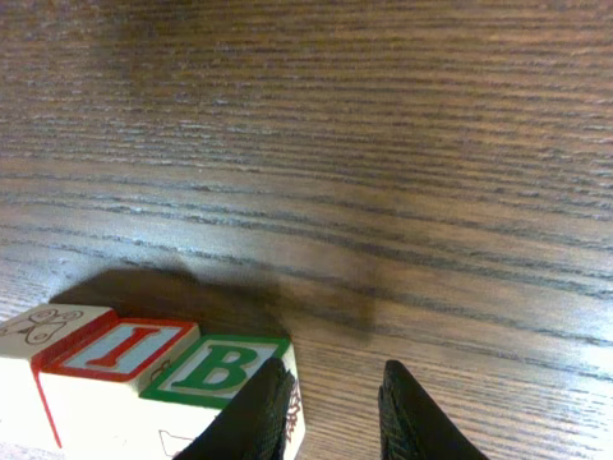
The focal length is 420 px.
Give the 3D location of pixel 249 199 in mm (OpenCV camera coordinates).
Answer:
(-15, -8, 109)

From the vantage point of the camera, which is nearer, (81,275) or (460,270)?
(460,270)

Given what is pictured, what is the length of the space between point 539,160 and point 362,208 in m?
0.040

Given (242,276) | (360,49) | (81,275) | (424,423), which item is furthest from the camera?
(81,275)

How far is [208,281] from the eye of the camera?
0.397ft

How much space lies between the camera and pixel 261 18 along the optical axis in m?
0.095

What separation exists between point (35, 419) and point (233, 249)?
0.228 ft

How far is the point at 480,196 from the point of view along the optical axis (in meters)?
0.090

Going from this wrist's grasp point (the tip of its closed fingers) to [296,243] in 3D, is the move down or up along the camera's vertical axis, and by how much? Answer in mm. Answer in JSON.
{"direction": "up", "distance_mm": 31}

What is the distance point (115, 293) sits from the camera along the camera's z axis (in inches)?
5.30

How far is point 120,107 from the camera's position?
0.375 feet

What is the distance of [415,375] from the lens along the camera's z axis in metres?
0.108

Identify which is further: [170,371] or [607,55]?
[170,371]

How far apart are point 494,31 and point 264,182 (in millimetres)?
61

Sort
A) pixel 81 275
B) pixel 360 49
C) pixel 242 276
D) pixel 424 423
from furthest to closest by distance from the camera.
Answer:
pixel 81 275 → pixel 242 276 → pixel 360 49 → pixel 424 423

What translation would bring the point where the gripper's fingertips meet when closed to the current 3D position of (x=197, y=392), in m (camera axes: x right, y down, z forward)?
(-0.031, 0.004, 0.004)

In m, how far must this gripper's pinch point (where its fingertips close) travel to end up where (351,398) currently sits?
0.026

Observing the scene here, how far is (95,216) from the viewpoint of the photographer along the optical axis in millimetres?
128

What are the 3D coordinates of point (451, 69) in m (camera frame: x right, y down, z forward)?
(0.030, -0.034, 0.085)

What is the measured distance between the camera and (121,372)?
0.343 feet

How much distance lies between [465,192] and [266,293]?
59 mm

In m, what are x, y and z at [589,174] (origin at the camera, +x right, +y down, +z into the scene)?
(0.059, -0.011, 0.082)

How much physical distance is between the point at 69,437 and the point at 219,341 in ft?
0.147

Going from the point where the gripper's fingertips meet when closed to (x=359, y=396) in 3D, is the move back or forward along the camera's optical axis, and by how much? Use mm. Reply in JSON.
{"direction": "forward", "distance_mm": 21}

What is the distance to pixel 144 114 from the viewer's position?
0.113m

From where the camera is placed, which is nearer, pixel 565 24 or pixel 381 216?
pixel 565 24

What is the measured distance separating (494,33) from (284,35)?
4.5 centimetres
